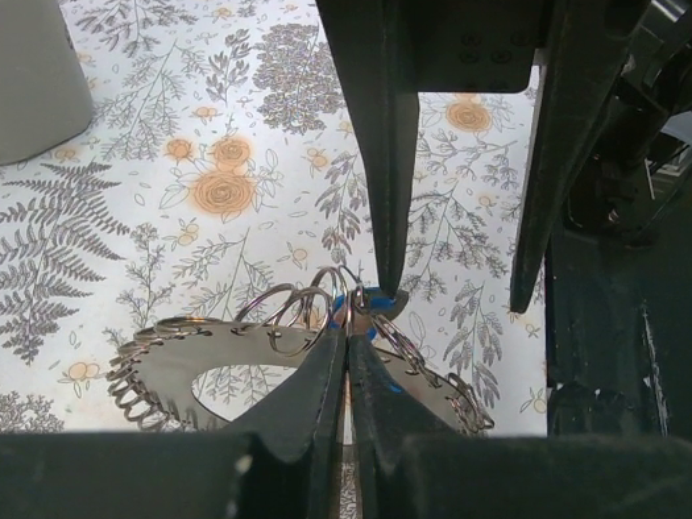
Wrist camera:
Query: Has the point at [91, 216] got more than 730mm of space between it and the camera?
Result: Nope
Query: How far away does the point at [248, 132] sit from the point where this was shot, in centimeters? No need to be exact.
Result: 41cm
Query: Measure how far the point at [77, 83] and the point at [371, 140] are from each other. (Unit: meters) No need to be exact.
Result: 0.33m
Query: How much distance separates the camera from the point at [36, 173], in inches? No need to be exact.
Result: 15in
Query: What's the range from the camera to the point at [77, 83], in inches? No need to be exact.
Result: 15in
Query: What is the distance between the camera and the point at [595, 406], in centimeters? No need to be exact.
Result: 31cm
